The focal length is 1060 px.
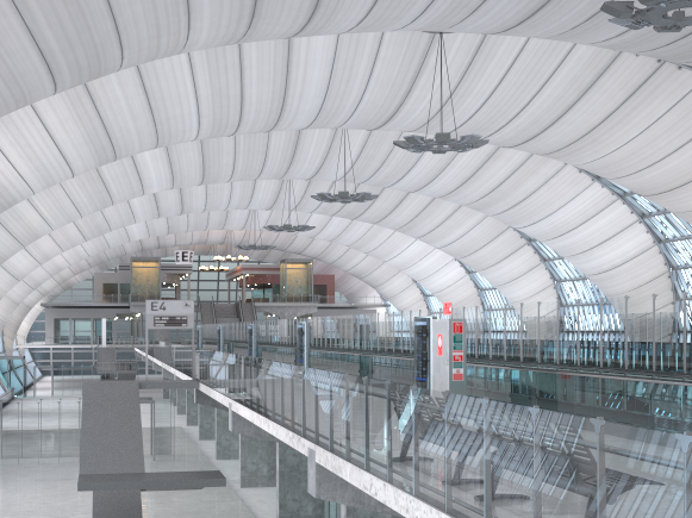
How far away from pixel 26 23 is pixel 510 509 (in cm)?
2376

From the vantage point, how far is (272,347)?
48740 millimetres

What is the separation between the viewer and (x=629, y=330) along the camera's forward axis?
1881cm

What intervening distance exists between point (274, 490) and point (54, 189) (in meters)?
27.5

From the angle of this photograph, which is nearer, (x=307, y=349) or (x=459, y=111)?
(x=307, y=349)

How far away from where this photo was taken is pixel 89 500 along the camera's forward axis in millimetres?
40284

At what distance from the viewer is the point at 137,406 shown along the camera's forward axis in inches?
1211

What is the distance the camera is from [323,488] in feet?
48.4

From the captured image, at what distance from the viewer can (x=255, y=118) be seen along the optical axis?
5008cm

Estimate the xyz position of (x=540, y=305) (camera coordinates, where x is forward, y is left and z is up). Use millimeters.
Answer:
(22663, -4155, -1002)

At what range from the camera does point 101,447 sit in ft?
92.5

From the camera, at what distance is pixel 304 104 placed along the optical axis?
49388 mm

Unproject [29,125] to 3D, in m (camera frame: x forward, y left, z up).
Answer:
(44.12, 13.17, 5.52)

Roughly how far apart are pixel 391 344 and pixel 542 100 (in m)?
20.5

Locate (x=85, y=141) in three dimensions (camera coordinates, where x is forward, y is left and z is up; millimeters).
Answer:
(46647, 11466, 5161)

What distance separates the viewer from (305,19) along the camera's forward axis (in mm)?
33501

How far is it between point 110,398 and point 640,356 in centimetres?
1779

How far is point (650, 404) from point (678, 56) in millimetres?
27107

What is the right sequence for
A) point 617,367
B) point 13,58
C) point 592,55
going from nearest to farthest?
point 617,367, point 13,58, point 592,55

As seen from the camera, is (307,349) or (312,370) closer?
(312,370)

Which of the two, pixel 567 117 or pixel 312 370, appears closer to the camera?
pixel 312 370

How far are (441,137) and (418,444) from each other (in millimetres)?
33693

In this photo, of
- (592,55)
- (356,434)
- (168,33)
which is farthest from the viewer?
(592,55)
